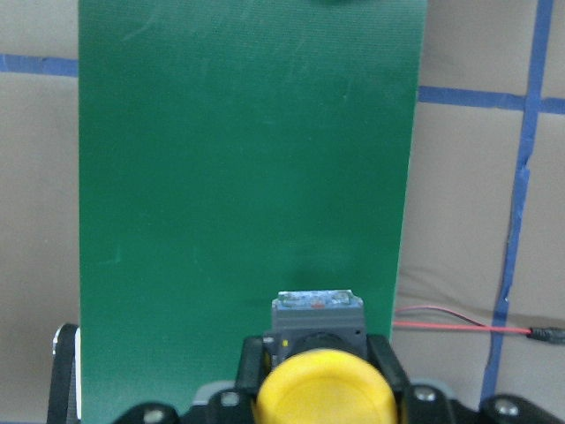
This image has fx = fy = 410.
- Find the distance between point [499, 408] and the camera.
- About 0.104 metres from the camera.
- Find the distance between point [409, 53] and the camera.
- About 0.178 metres from the camera.
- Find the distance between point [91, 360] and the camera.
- About 0.194 metres from the camera.
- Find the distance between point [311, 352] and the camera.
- About 0.134 metres from the camera.
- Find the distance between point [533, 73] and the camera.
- About 0.257 metres from the camera.
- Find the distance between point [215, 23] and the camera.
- About 0.174 metres from the camera.
